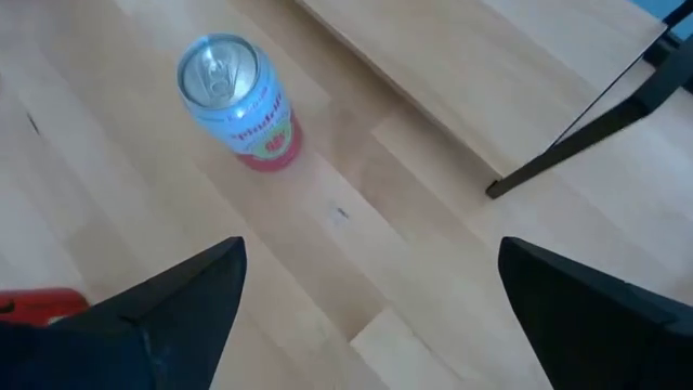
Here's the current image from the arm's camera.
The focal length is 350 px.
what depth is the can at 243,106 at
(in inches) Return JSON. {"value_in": 8.7}
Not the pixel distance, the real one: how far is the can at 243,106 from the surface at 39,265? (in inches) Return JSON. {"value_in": 10.9}
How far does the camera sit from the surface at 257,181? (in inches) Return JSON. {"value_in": 13.1}
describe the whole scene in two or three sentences the view looks down at a pale wooden surface with a light blue and pinkish-red drink can standing on it. a wooden board with a dark support is at the upper right, and part of something red shows at the left edge. two dark gripper fingers come in from the bottom corners, with nothing held between them.
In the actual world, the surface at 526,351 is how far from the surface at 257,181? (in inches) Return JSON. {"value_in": 10.8}
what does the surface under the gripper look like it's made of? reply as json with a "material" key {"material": "wood"}
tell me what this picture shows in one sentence a drink can stands on a light wooden surface, with two dark gripper fingers reaching in from the bottom and a wooden board or shelf at the upper right.
